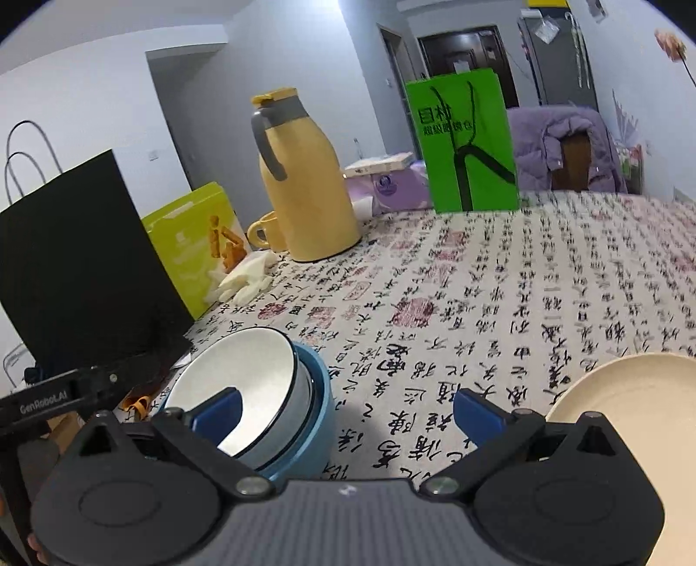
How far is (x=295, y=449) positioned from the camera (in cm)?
17.9

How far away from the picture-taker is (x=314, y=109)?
8.720 feet

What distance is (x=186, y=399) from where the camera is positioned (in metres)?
0.22

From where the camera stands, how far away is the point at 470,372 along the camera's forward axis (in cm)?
27.0

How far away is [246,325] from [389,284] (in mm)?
214

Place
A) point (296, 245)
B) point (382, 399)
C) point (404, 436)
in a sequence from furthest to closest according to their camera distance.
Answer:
point (296, 245), point (382, 399), point (404, 436)

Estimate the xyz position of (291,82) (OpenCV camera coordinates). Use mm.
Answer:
(-568, -2282, 2550)

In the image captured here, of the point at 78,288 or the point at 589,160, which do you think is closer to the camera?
the point at 78,288

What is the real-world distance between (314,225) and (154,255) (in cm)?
27.9

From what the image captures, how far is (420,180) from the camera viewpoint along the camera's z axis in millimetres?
633

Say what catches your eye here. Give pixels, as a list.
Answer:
- cream plate (631, 392)

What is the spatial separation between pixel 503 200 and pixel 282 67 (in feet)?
10.16

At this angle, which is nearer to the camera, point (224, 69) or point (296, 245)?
point (296, 245)

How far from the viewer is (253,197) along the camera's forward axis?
143.21 inches

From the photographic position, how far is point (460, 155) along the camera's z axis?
53.8 centimetres

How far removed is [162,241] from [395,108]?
323.6 centimetres

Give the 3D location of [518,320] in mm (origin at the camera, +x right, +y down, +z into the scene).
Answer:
(175, 6, 302)

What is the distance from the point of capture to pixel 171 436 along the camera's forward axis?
0.231 feet
